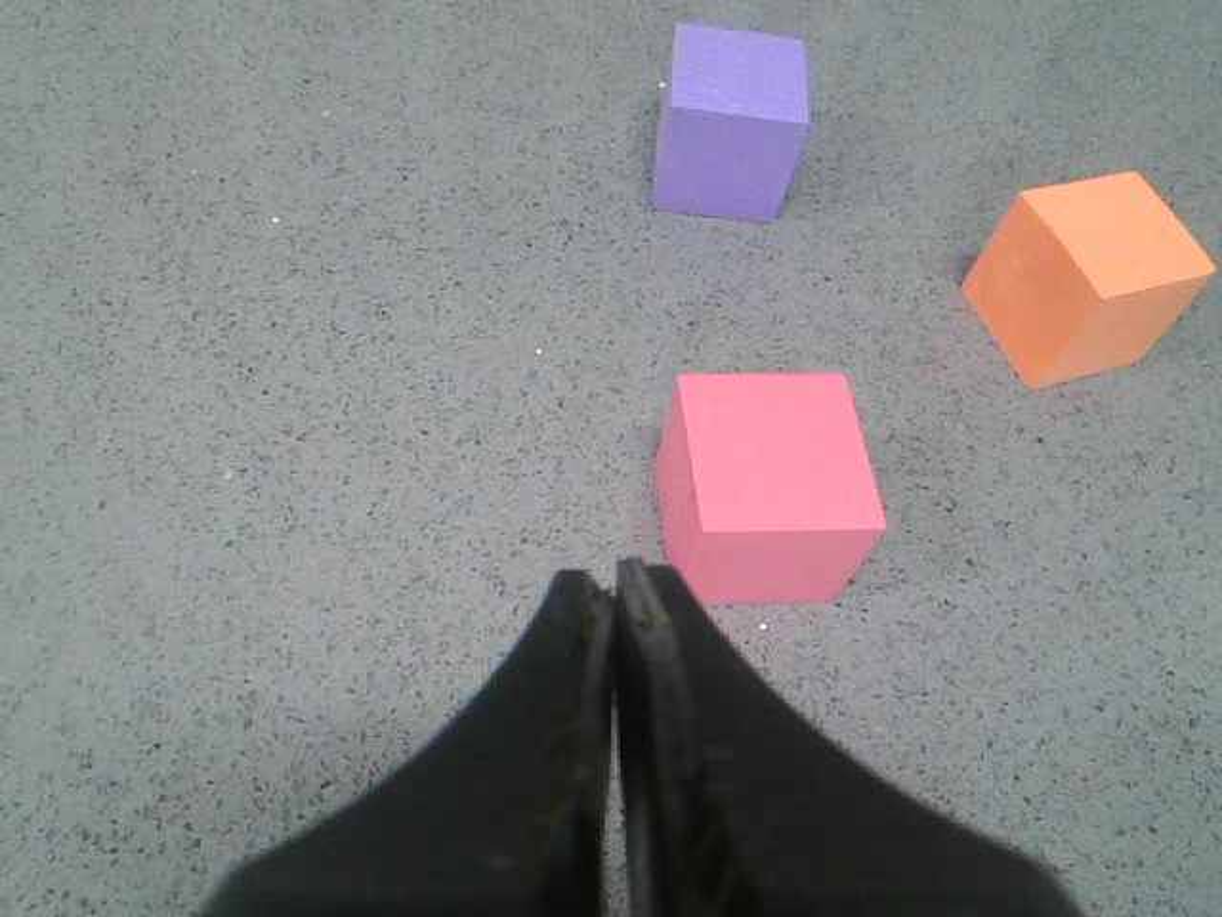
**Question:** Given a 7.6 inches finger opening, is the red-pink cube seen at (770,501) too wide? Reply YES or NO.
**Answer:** NO

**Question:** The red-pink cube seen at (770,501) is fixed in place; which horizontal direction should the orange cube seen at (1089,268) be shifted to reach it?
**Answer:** left

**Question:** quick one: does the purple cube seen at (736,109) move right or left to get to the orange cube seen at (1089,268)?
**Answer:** right

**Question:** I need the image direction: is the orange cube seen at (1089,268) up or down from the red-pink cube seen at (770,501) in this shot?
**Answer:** up

